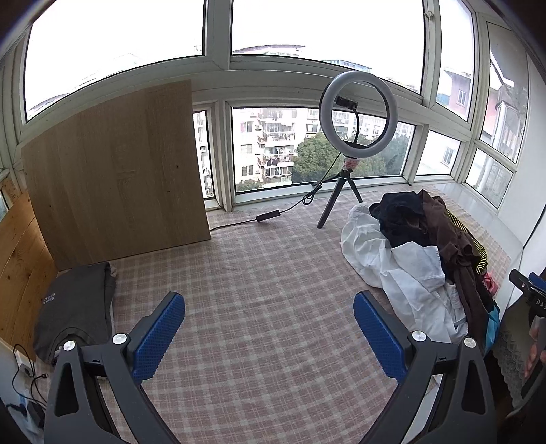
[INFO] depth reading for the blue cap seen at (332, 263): no blue cap visible
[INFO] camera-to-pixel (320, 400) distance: 0.285 m
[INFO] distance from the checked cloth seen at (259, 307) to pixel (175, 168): 0.383 m
